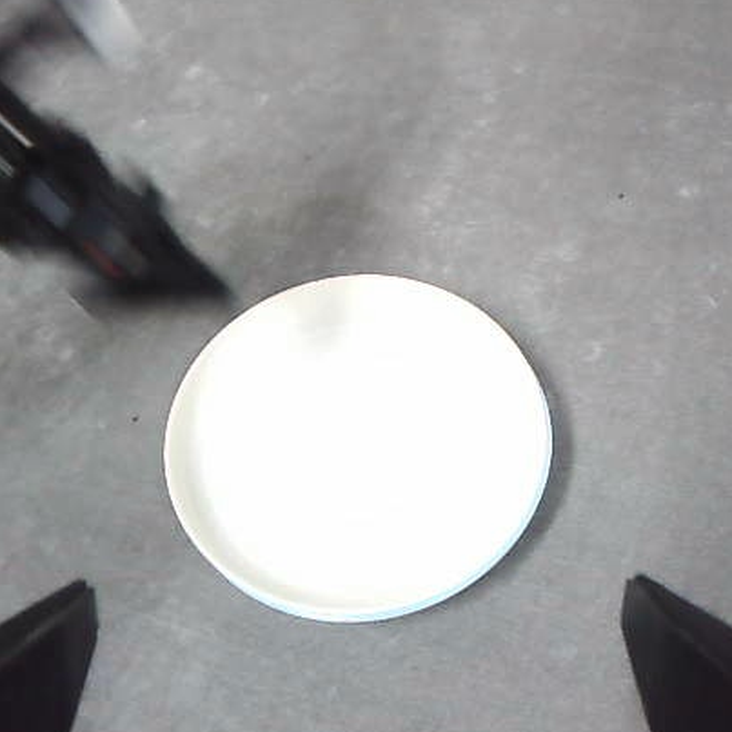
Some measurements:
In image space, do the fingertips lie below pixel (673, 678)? no
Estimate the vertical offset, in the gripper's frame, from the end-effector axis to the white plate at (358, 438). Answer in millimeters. 110 mm down
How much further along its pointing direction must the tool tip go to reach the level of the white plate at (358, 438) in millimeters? 318 mm
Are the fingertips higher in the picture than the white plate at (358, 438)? no
